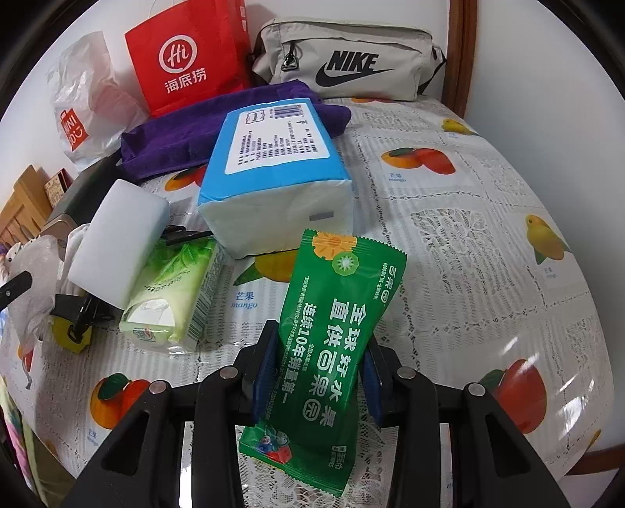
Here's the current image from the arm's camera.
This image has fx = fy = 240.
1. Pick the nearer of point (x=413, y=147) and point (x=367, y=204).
Should be point (x=367, y=204).
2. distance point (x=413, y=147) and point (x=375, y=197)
My estimate is 115 mm.
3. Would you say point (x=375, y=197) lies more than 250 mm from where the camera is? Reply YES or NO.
NO
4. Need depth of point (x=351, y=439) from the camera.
The depth is 81 mm.
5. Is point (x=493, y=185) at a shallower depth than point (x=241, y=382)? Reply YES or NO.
NO
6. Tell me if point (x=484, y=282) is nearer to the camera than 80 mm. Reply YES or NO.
NO
